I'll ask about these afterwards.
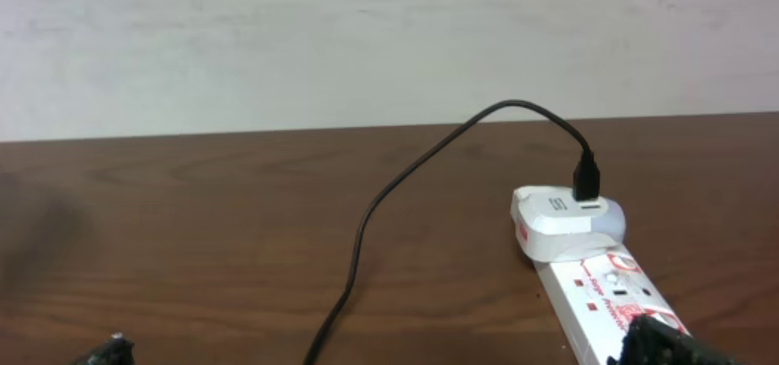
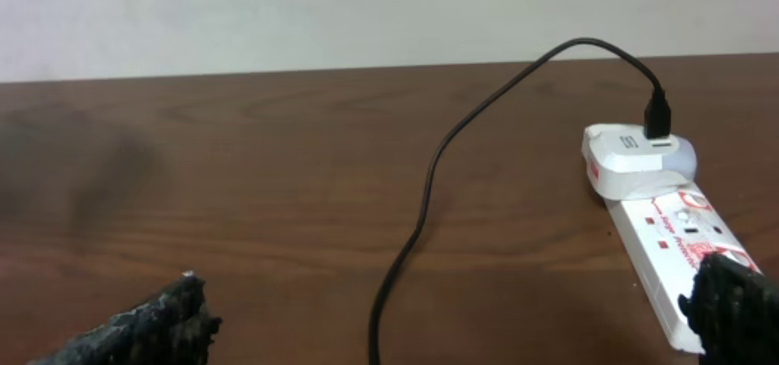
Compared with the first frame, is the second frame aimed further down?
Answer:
yes
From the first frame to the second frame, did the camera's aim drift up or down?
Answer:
down
